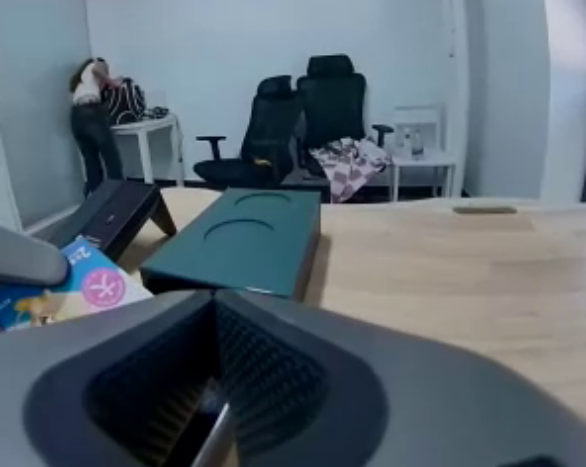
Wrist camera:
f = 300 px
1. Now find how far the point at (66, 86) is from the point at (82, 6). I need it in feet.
Estimated: 2.9 ft.
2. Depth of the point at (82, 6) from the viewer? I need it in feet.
That's 6.0 ft.
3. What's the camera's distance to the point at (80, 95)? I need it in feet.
Estimated at 5.8 ft.
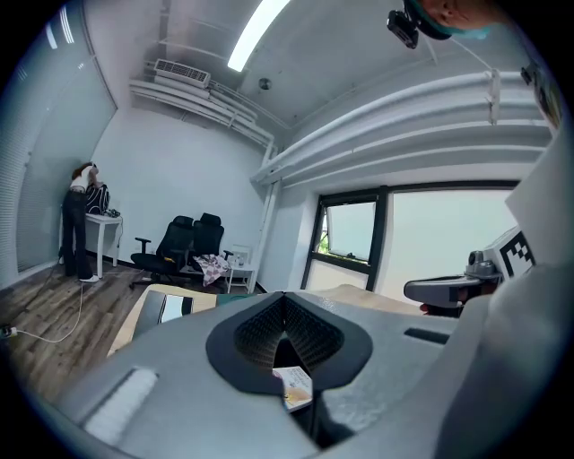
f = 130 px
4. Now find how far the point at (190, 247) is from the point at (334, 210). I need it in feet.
Estimated: 7.2 ft.
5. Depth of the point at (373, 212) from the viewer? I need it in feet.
That's 4.9 ft.
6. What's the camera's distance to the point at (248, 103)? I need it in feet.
Estimated at 6.0 ft.
